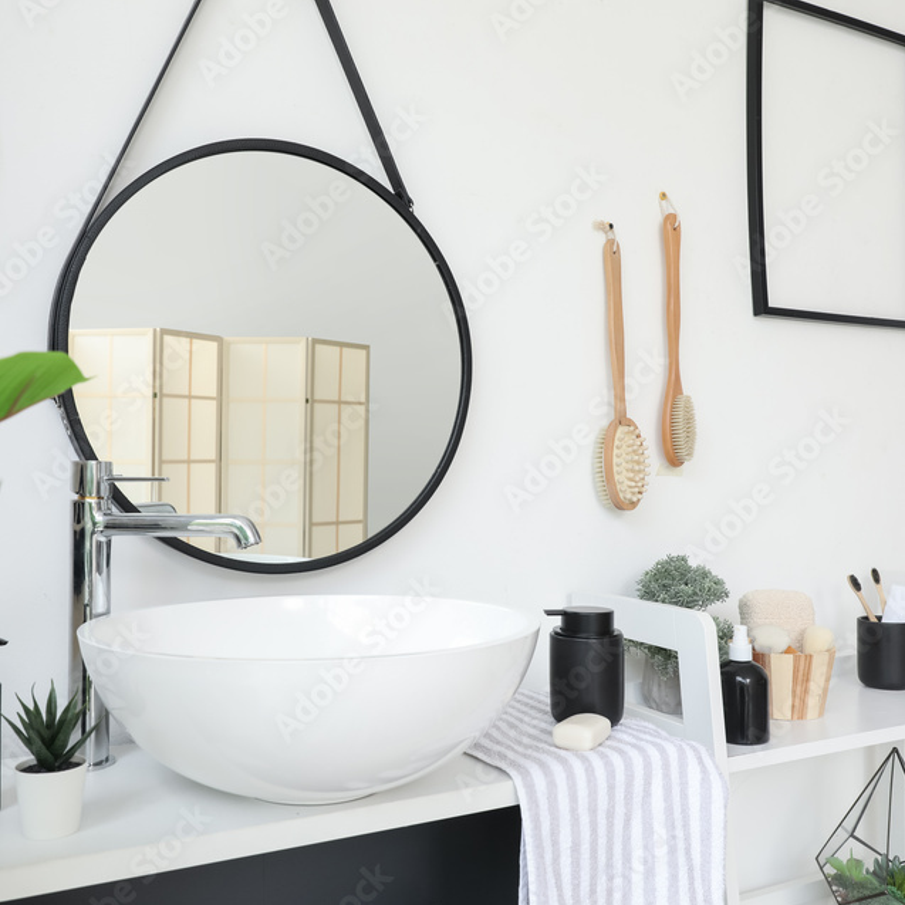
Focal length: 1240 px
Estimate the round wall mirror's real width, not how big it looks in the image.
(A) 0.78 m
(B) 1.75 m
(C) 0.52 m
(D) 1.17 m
C
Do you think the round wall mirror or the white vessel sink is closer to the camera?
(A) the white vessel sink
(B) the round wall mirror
A
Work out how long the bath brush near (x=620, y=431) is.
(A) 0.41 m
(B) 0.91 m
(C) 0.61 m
A
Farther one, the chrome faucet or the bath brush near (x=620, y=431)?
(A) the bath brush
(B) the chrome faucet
A
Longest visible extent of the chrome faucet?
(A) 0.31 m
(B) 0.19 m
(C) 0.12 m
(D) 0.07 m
A
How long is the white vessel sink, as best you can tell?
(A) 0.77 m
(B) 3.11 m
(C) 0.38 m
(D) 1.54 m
C
